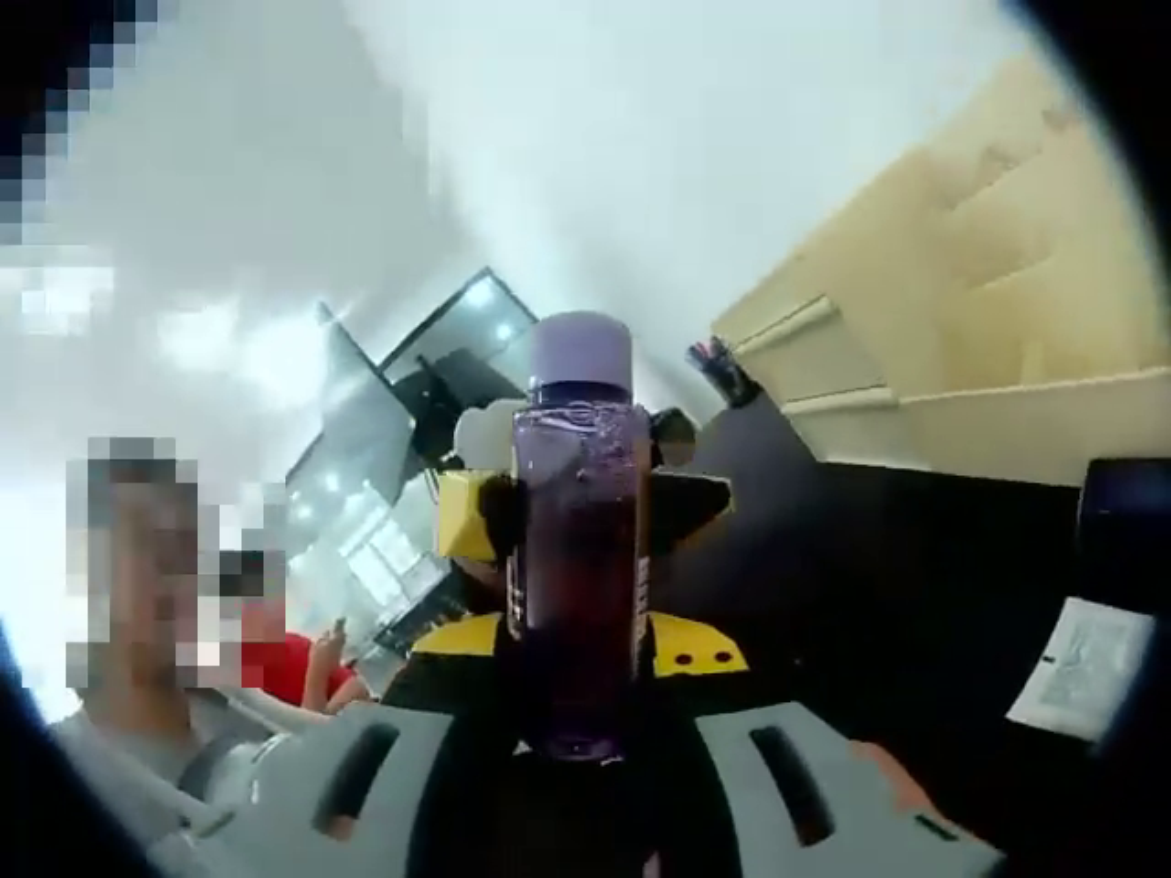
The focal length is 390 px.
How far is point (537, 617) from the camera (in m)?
0.084
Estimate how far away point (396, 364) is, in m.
2.699
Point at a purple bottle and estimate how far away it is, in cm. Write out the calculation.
Pixel: (579, 438)
Opposite edges: (524, 535), (645, 536)
Size in the image = sqrt((645 - 524)^2 + (536 - 535)^2) = 121 px
Physical size: about 2.8 cm
Distance from the camera = focal length * physical size / size in the image = 390 * 2.8 / 121 = 9.0 cm
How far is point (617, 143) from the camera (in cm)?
49.7
